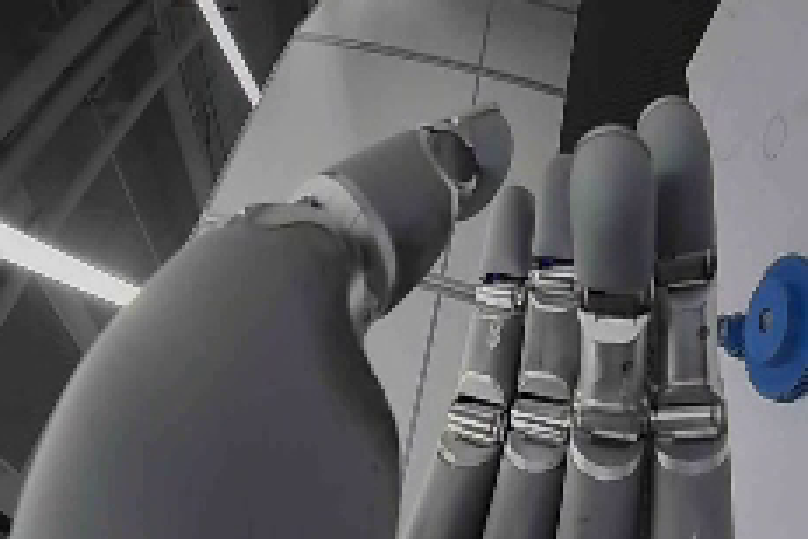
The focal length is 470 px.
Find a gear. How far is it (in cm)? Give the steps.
Position in the image: (785, 313)
Opposite edges: (787, 257), (787, 400)
Apparent size = 400 - 257 = 143 px
Actual size ≈ 5.6 cm
Distance from the camera = focal length × actual size / apparent size = 470 × 5.6 / 143 = 18.4 cm
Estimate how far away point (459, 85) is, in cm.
181.5
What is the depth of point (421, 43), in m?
1.958
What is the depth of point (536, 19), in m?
1.990
